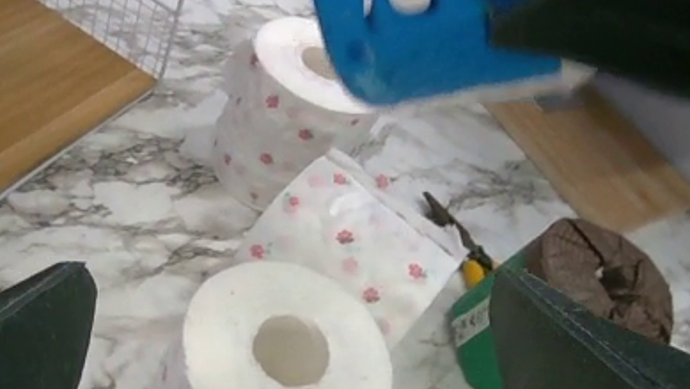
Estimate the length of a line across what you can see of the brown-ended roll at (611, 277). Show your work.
Physical size ≈ 10.3 cm
Endpoints: (543, 233), (671, 316)
Size in the image = √((671 − 543)² + (316 − 233)²) = 153 px
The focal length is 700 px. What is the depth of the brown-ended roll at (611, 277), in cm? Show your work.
Distance = focal length × physical size ÷ size in the image = 700 × 10.3 ÷ 153 = 47.1 cm
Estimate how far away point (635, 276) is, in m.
0.477
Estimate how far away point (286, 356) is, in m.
0.342
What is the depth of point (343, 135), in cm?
50.3
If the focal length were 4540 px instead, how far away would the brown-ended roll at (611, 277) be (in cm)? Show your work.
Distance = focal length × physical size ÷ size in the image = 4540 × 10.3 ÷ 153 = 305.6 cm
